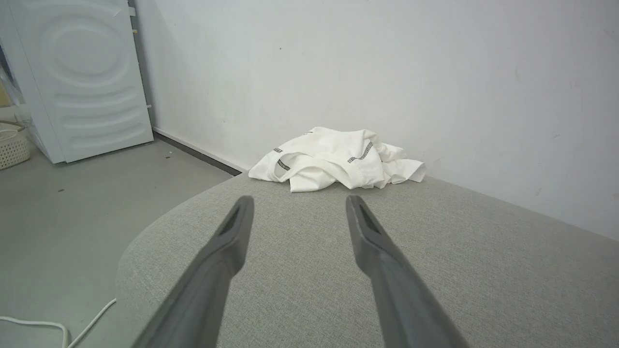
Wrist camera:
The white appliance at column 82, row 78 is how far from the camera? Maybe 40.9 in.
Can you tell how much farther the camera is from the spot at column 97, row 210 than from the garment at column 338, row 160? 18.8 in more distance.
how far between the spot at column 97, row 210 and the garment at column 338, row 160 Straight line: 38.9 in.
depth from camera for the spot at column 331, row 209 The depth is 13.8 in.
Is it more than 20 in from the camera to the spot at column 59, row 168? yes
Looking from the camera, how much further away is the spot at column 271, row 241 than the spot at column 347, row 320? I'd say 3.0 in.
